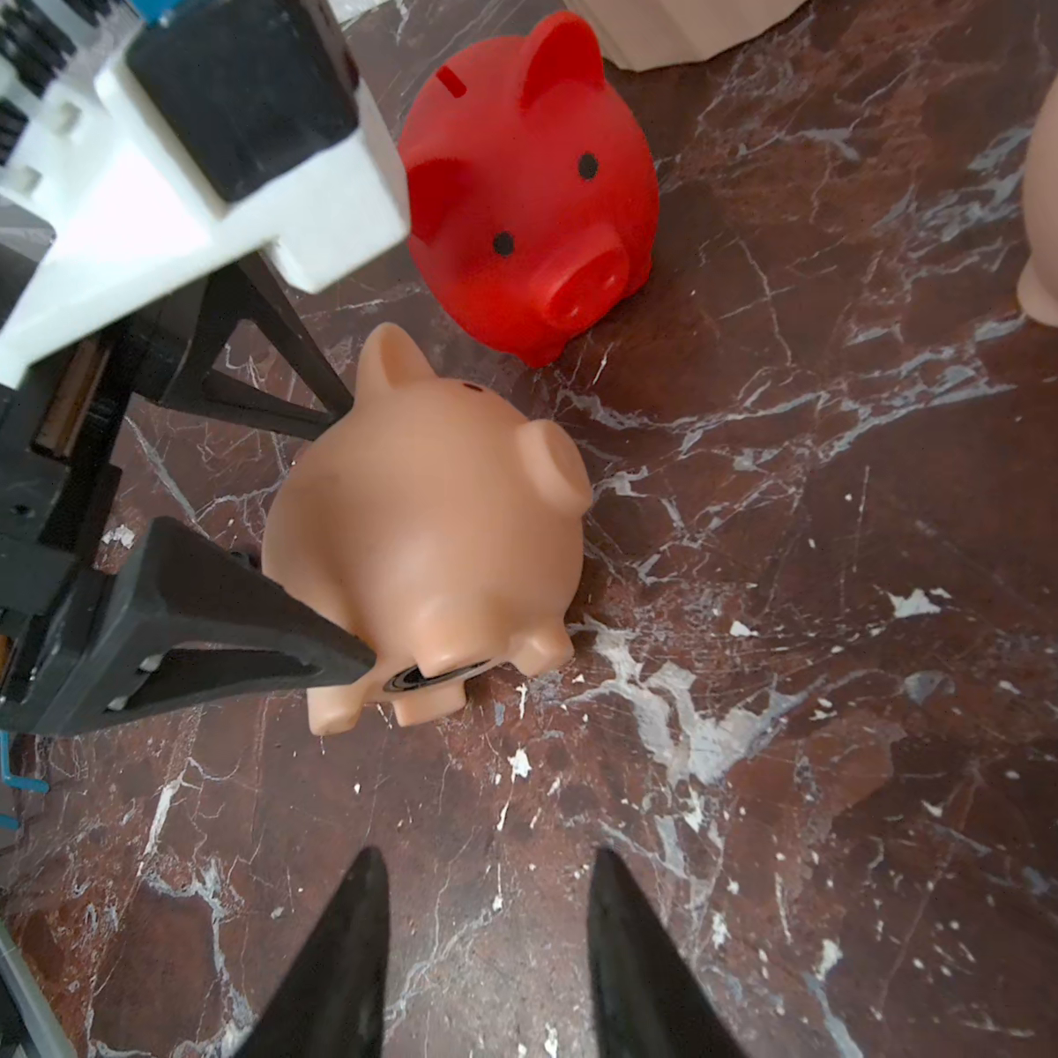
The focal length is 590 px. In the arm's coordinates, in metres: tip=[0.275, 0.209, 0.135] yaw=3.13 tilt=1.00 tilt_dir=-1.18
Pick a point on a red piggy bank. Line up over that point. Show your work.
Red piggy bank: at (532, 189)
Spot straight below the gripper: (689, 845)
Offset right in the image ≈ -0.005 m
Offset up in the image ≈ 0.191 m
Image right, in the arm's axes = (cos(yaw), sin(yaw)) = (cos(3.13), sin(3.13)) = (-1.000, 0.012)
Image up, in the arm's axes = (-sin(yaw), cos(yaw)) = (-0.012, -1.000)
Move = offset right × image right + offset up × image up = -0.005 × (-1.000, 0.012) + 0.191 × (-0.012, -1.000) = (0.003, -0.191) m
Goal = tip + move = (0.275, 0.209) + (0.003, -0.191) = (0.278, 0.018) m
Distance to move = √(0.003² + (-0.191)²) = 0.191 m
Lined up before moving (within 0.02 m)? 0.191 ≥ 0.02, so no
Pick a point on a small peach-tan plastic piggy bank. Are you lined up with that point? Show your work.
Small peach-tan plastic piggy bank: at (427, 512)
Spot straight below the gripper: (689, 845)
Offset right in the image ≈ -0.041 m
Offset up in the image ≈ 0.084 m
Image right, in the arm's axes = (cos(yaw), sin(yaw)) = (cos(3.13), sin(3.13)) = (-1.000, 0.012)
Image up, in the arm's axes = (-sin(yaw), cos(yaw)) = (-0.012, -1.000)
Move = offset right × image right + offset up × image up = -0.041 × (-1.000, 0.012) + 0.084 × (-0.012, -1.000) = (0.040, -0.084) m
Goal = tip + move = (0.275, 0.209) + (0.040, -0.084) = (0.315, 0.125) m
Distance to move = √(0.040² + (-0.084)²) = 0.093 m
Lined up (within 0.02 m)? 0.093 ≥ 0.02, so no
